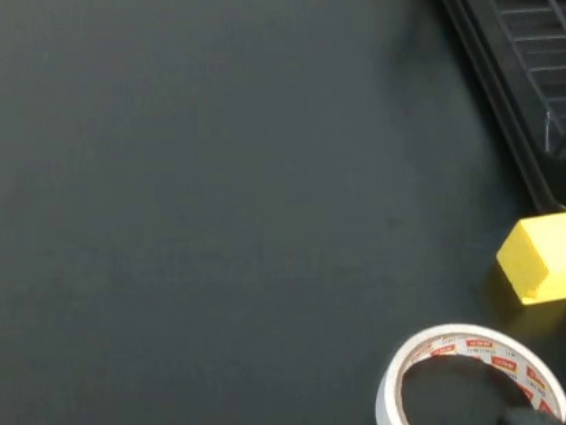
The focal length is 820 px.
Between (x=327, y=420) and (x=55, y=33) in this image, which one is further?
(x=55, y=33)

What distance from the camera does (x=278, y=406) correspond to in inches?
15.88

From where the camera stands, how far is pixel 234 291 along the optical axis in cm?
44.4

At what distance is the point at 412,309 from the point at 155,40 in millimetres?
258

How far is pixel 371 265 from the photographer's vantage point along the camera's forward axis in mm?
472

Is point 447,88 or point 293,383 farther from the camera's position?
point 447,88

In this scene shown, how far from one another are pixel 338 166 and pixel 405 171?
43mm

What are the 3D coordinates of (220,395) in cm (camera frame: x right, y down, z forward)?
(-3.1, 9.0, 40.2)

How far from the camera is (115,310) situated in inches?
16.67

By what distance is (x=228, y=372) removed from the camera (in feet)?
1.35

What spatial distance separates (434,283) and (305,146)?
121mm

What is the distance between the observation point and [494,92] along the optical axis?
0.58 m

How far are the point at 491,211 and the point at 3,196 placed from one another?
0.951ft

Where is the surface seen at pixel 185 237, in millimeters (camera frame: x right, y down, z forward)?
(-55, 14, 462)

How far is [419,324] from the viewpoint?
0.45 meters

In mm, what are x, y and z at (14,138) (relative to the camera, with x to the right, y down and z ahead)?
(-160, -44, 489)

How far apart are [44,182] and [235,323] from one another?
0.14 m

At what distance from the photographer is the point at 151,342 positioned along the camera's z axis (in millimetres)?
415

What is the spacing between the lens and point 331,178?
0.51 meters

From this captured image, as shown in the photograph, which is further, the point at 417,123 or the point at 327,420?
the point at 417,123

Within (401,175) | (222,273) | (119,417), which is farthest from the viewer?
(401,175)

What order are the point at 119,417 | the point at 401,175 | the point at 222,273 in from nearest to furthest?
the point at 119,417 → the point at 222,273 → the point at 401,175
